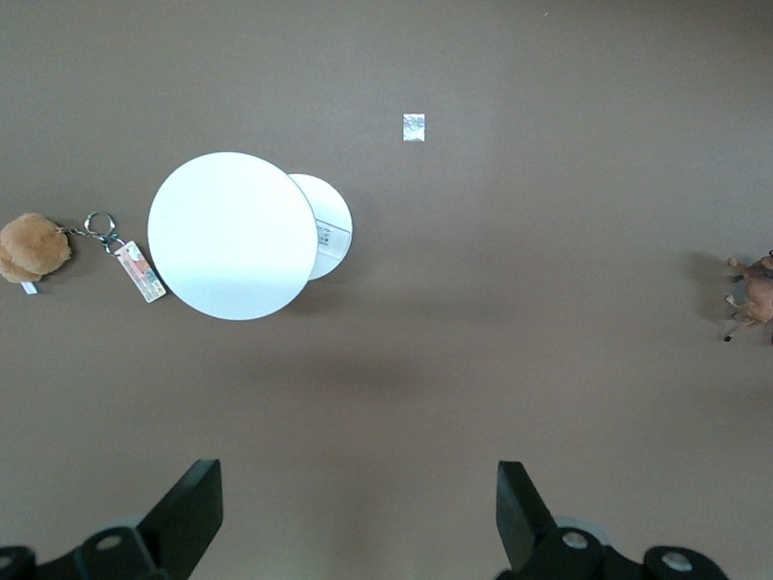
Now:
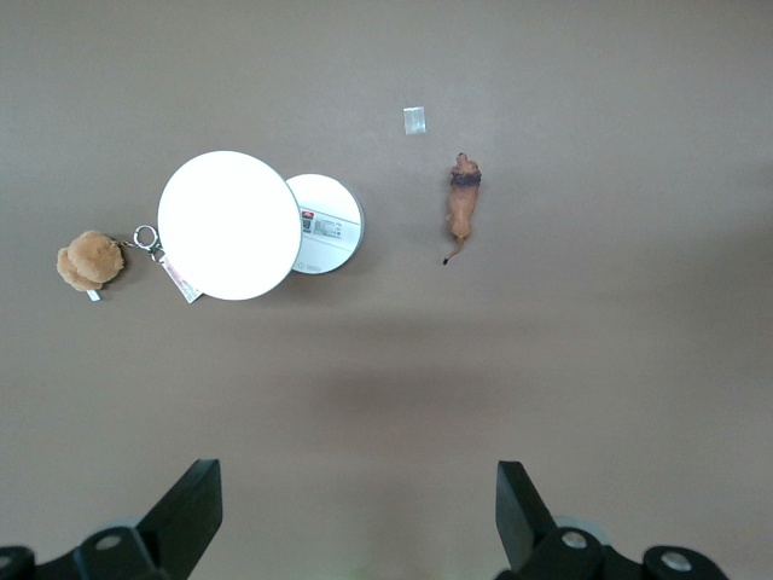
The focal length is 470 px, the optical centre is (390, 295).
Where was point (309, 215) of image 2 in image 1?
hidden
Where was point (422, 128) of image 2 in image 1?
[420, 136]
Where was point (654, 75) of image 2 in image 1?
[648, 109]
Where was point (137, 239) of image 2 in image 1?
[88, 227]
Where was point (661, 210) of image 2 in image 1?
[642, 241]
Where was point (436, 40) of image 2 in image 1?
[444, 45]
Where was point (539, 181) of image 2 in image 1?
[532, 202]
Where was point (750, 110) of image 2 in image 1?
[727, 154]
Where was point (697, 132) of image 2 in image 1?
[681, 169]
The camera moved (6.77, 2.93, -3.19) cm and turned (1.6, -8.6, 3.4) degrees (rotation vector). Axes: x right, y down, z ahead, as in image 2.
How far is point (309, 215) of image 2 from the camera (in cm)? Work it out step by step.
In image 1: hidden, so can't triangulate
Depth by eye ≈ 56.0 cm
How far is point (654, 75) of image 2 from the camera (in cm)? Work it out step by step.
In image 1: (648, 109)
Lens distortion: small
Corrected for the turn = (648, 109) rotated by (-1.6, 8.6, -3.4) degrees = (732, 88)
Parallax in x = 732 - 654 = 78 px
Pixels from centre = 732 - 390 = 342 px
Depth = (focal length * move right - pixels from centre * move ahead) / parallax = (470 * 6.77 - 342 * (-3.19)) / 78 = (3181.9 - (-1090.98)) / 78 = 4272.88 / 78 = 54.8 cm
